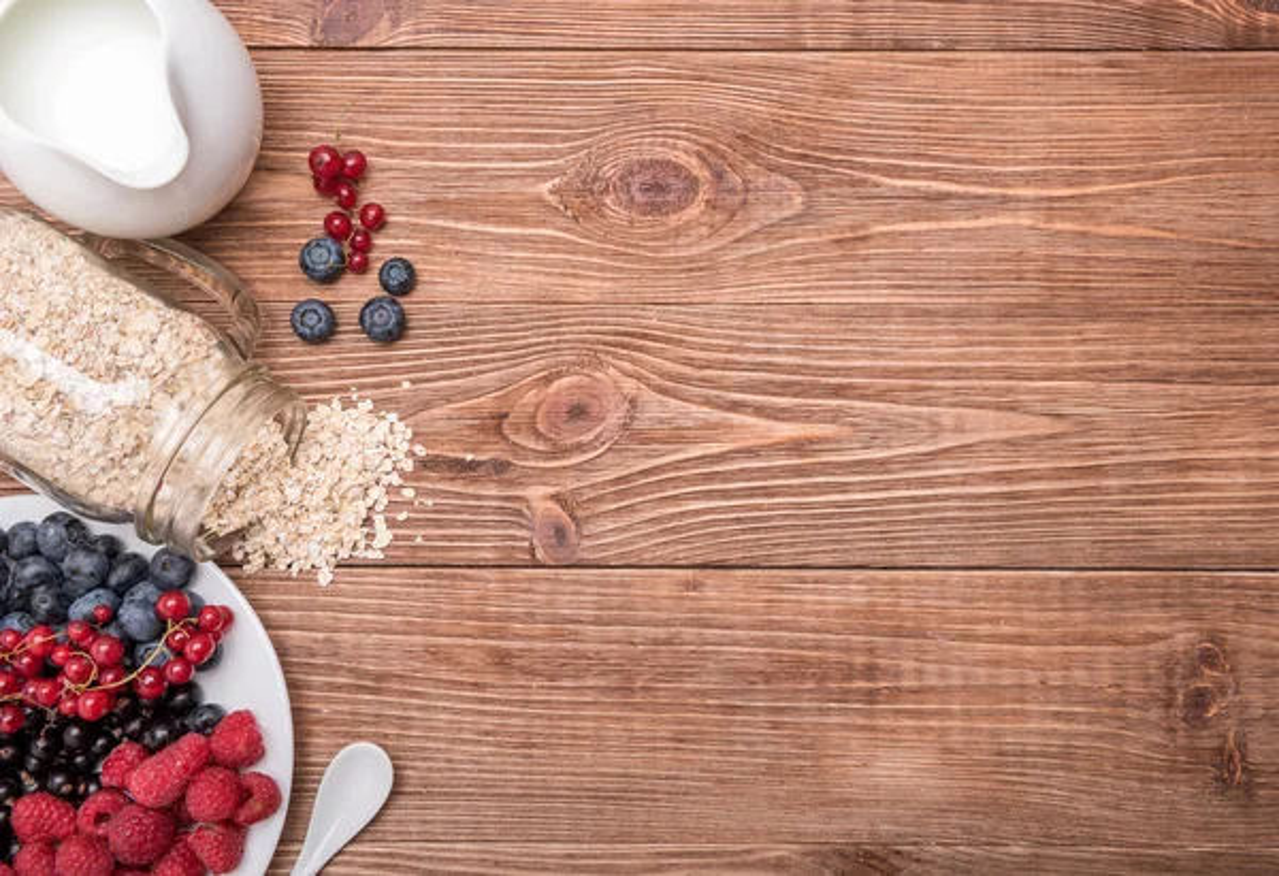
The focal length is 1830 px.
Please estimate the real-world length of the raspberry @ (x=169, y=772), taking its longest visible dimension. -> 3.0 cm
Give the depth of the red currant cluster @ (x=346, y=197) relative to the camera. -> 63.2 cm
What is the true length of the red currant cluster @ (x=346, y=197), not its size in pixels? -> 4.5 cm
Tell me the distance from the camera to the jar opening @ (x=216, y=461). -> 58.6 cm
